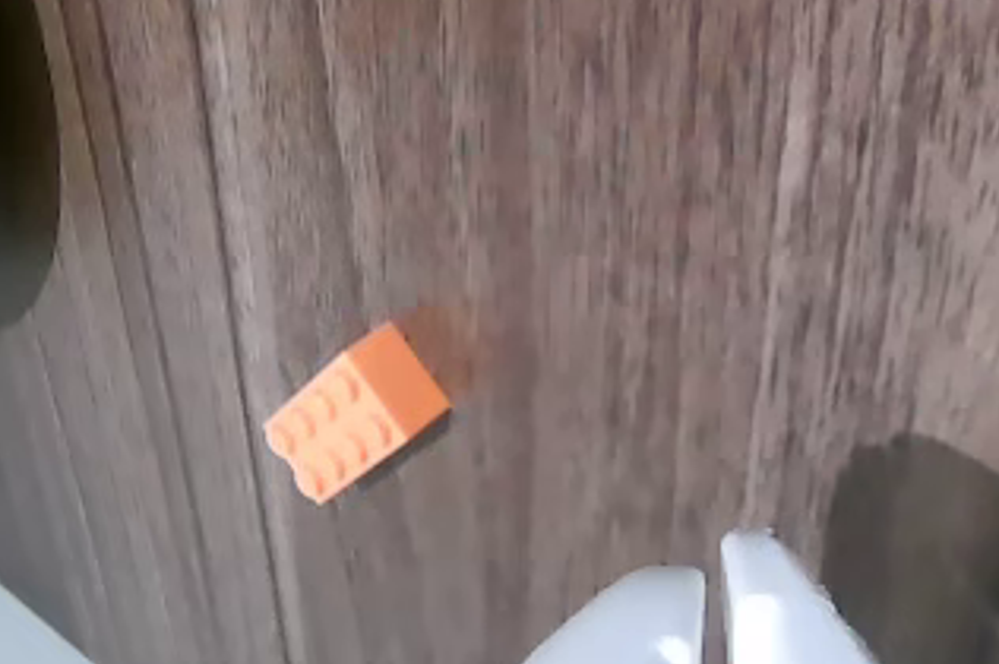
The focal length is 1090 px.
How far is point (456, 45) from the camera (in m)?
0.149
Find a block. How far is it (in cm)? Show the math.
Pixel: (371, 403)
Edge pixels: (322, 371), (384, 458)
Size in the image = √((384 − 322)² + (458 − 371)²) = 107 px
Physical size ≈ 1.7 cm
Distance = focal length × physical size ÷ size in the image = 1090 × 1.7 ÷ 107 = 17.3 cm
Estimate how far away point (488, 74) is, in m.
0.147
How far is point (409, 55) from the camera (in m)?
0.155
